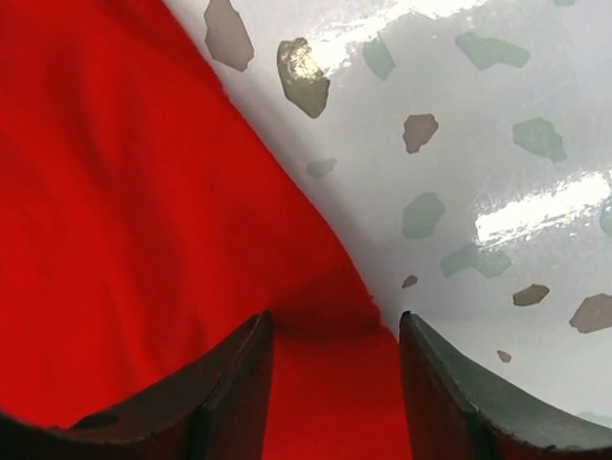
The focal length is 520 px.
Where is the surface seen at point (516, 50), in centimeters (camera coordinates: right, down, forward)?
(5.3, -4.5, 12.9)

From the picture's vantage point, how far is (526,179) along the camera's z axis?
0.137 meters

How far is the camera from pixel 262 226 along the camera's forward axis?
14.8 centimetres

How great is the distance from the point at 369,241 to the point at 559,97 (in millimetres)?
63

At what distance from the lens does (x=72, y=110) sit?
14.8 cm

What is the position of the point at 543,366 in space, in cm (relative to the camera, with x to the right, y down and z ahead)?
(7.3, 4.2, 15.1)

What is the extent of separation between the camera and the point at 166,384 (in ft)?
0.305

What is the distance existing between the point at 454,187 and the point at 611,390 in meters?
0.081

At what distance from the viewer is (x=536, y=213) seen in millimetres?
139

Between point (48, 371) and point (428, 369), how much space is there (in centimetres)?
13.7

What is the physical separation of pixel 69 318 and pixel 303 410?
82 mm

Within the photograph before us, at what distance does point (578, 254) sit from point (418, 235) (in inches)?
1.79

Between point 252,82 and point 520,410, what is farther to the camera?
point 252,82

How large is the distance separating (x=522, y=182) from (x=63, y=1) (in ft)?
0.425

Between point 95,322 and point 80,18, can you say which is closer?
point 80,18

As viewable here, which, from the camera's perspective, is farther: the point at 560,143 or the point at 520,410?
the point at 560,143

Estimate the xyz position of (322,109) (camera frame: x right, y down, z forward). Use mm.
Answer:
(5, -32, 141)

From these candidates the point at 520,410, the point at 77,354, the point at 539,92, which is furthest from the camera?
the point at 77,354

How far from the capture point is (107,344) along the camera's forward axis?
0.171 meters

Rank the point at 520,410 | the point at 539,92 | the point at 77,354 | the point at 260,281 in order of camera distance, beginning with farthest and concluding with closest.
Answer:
the point at 77,354 → the point at 260,281 → the point at 539,92 → the point at 520,410

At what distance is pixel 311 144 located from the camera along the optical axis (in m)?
0.145

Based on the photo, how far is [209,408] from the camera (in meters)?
0.082

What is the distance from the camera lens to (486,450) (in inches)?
2.55
